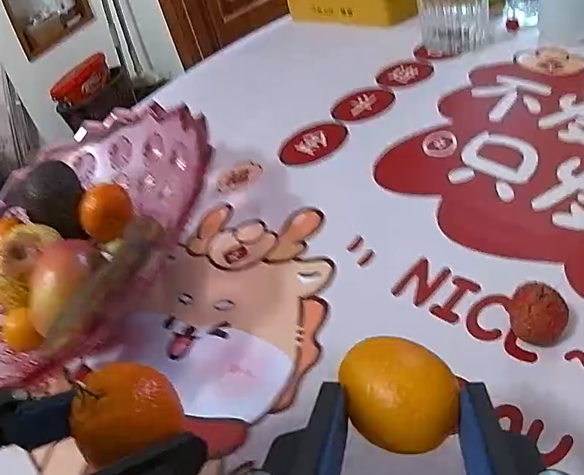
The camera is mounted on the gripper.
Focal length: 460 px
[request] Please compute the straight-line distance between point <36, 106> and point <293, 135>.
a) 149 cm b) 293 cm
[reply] a)
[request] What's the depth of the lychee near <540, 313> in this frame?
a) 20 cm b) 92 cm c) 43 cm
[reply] a)
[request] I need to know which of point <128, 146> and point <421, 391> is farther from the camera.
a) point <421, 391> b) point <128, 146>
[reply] b)
